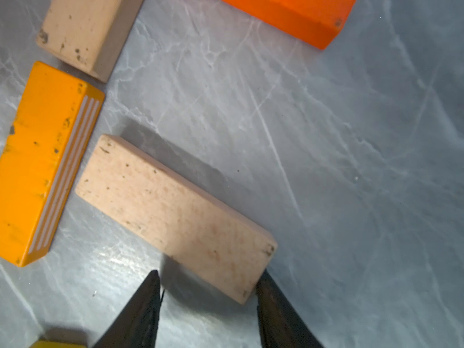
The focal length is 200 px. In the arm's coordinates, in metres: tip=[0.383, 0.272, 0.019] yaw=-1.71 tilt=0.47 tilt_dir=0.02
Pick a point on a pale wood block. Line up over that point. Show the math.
Pale wood block: at (174, 216)
Going straight down, the gripper lands at: (210, 276)
Gap right in the picture ~ -0.014 m
Gap up in the picture ~ 0.031 m
Picture right, in the arm's axes = (cos(yaw), sin(yaw)) = (cos(-1.71), sin(-1.71)) = (-0.139, -0.990)
Picture up, in the arm's axes = (-sin(yaw), cos(yaw)) = (0.990, -0.139)
Move = gap right * picture right + gap up * picture up = -0.014 * (-0.139, -0.990) + 0.031 * (0.990, -0.139) = (0.033, 0.010) m
Goal = tip + move = (0.383, 0.272) + (0.033, 0.010) = (0.416, 0.282) m
Length of the move = sqrt(0.033**2 + 0.010**2) = 0.034 m
Already lined up (within 0.02 m)? 0.034 >= 0.02, so no
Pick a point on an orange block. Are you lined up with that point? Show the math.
Orange block: at (32, 169)
Going straight down, the gripper lands at: (210, 276)
Gap right in the picture ~ -0.081 m
Gap up in the picture ~ 0.050 m
Picture right, in the arm's axes = (cos(yaw), sin(yaw)) = (cos(-1.71), sin(-1.71)) = (-0.139, -0.990)
Picture up, in the arm's axes = (-sin(yaw), cos(yaw)) = (0.990, -0.139)
Move = gap right * picture right + gap up * picture up = -0.081 * (-0.139, -0.990) + 0.050 * (0.990, -0.139) = (0.061, 0.073) m
Goal = tip + move = (0.383, 0.272) + (0.061, 0.073) = (0.444, 0.345) m
Length of the move = sqrt(0.061**2 + 0.073**2) = 0.095 m
Lined up (within 0.02 m)? 0.095 >= 0.02, so no
